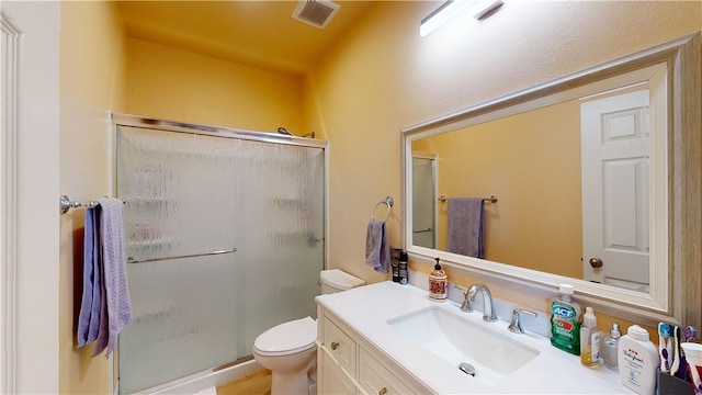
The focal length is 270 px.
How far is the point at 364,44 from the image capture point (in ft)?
5.91

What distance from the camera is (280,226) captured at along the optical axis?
7.06 ft

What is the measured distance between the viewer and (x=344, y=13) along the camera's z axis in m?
1.80

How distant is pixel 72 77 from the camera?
95 centimetres

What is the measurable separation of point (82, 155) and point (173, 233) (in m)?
0.81

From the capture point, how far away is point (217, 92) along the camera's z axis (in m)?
2.40

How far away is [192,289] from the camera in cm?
183

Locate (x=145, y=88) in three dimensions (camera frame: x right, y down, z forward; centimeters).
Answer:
(-163, -86, 214)

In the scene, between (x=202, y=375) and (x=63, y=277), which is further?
(x=202, y=375)

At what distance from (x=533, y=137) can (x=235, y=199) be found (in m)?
1.82

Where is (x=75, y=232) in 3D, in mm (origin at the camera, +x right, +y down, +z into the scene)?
(-1071, 134, 1049)

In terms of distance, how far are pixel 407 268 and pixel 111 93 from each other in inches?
76.0

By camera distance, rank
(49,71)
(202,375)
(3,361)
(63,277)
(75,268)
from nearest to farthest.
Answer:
(3,361), (49,71), (63,277), (75,268), (202,375)

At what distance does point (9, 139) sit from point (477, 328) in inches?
51.4

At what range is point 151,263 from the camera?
1.71 metres

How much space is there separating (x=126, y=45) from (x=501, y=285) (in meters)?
2.87

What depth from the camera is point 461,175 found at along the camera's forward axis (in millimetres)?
1262

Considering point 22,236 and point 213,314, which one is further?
point 213,314

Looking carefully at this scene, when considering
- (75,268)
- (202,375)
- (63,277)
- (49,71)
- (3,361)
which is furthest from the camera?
(202,375)

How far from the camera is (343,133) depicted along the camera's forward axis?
6.78ft

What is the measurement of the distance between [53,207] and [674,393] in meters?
1.33

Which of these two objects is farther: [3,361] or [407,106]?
[407,106]

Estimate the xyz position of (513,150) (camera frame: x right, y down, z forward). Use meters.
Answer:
(0.64, -0.18, 1.06)
